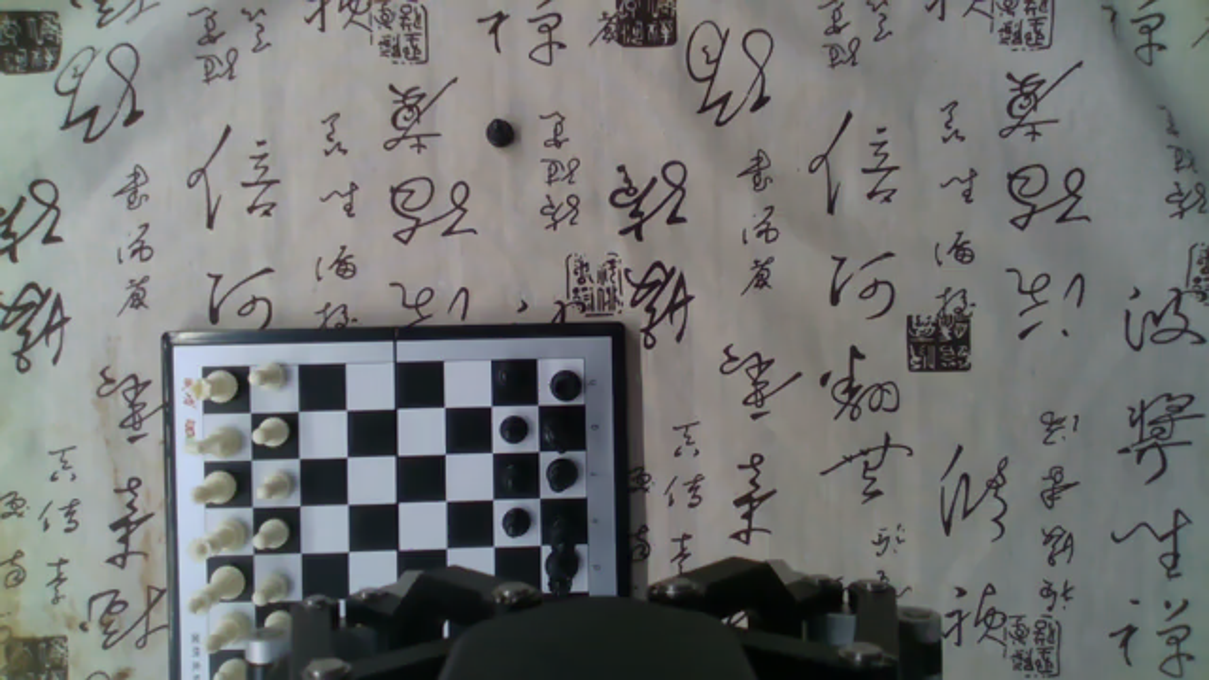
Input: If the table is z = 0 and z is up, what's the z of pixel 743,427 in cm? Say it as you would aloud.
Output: Zero centimetres.
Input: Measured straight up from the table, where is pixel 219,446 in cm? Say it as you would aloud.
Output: Two centimetres.
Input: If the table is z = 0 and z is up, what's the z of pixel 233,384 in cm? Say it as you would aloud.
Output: Two centimetres.
